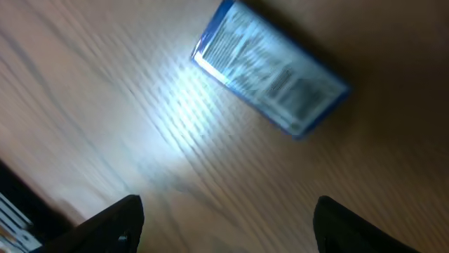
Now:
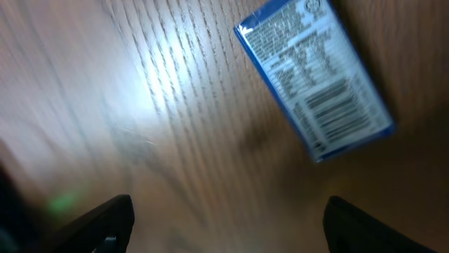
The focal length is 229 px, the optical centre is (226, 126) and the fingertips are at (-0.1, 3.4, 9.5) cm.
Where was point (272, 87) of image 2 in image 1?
[236, 92]
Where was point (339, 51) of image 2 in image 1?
[273, 46]
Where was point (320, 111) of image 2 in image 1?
[280, 96]
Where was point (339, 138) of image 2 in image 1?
[308, 113]
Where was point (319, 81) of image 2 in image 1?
[269, 74]
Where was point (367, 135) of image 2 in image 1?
[329, 103]
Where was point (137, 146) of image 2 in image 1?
[162, 174]
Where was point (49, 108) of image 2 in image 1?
[91, 166]
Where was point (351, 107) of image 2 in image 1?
[304, 85]
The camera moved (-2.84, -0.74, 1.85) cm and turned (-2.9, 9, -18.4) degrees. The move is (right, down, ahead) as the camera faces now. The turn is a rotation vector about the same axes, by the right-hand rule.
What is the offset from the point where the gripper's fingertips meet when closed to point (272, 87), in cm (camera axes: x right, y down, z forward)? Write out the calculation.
In image 1: (236, 92)
Lens distortion: small
Without the rotation = (236, 92) rotated by (2.9, -9, 18.4) degrees = (213, 79)
Parallax in x = 213 - 272 = -59 px
Pixels from centre = 213 - 226 = -13 px
Depth = (focal length * move right - pixels from centre * move ahead) / parallax = (229 * (-2.84) - (-13) * 1.85) / (-59) = (-650.36 - (-24.05)) / (-59) = -626.31 / (-59) = 10.6 cm
Right of the camera = (x - centre x) * depth / focal length = (272 - 226) * 10.6 / 229 = 2.1 cm
Down from the camera = (y - centre y) * depth / focal length = (87 - 126) * 10.6 / 229 = -1.8 cm
From the fingertips = (right, down, depth) - fingertips = (2.1, -1.8, 10.6) - (-0.1, 3.4, 9.5) = (2.2, -5.2, 1.1) cm
Between the fingers? no
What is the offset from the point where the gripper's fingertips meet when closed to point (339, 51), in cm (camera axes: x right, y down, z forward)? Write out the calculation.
In image 1: (273, 46)
Lens distortion: small
Without the rotation = (273, 46) rotated by (2.9, -9, 18.4) degrees = (262, 49)
Parallax in x = 262 - 339 = -77 px
Pixels from centre = 262 - 226 = 36 px
Depth = (focal length * move right - pixels from centre * move ahead) / parallax = (229 * (-2.84) - 36 * 1.85) / (-77) = (-650.36 - 66.6) / (-77) = -716.96 / (-77) = 9.3 cm
Right of the camera = (x - centre x) * depth / focal length = (339 - 226) * 9.3 / 229 = 4.6 cm
Down from the camera = (y - centre y) * depth / focal length = (51 - 126) * 9.3 / 229 = -3.0 cm
From the fingertips = (right, down, depth) - fingertips = (4.6, -3.0, 9.3) - (-0.1, 3.4, 9.5) = (4.7, -6.4, -0.2) cm
Between the fingers? no
